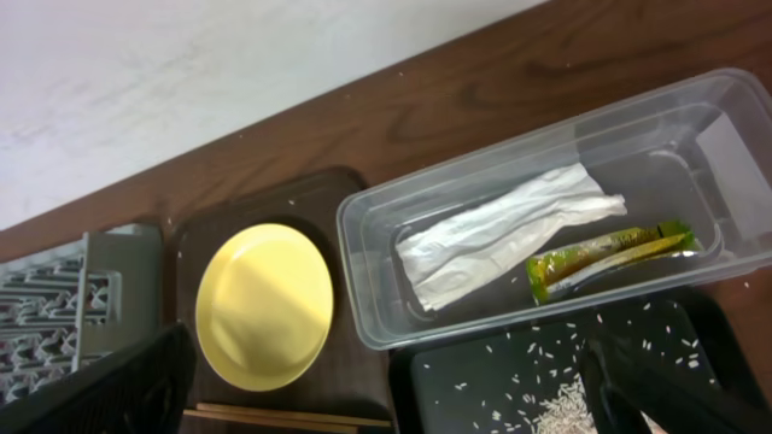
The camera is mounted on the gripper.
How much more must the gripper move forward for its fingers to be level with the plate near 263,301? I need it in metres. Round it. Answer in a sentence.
In the pointing direction, the distance still to close between the jaws and the plate near 263,301 is 0.31 metres.
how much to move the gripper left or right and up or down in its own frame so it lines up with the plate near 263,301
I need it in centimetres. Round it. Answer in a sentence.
The in-plane displacement from the gripper axis to the plate near 263,301 amounts to 14 centimetres left and 22 centimetres down.
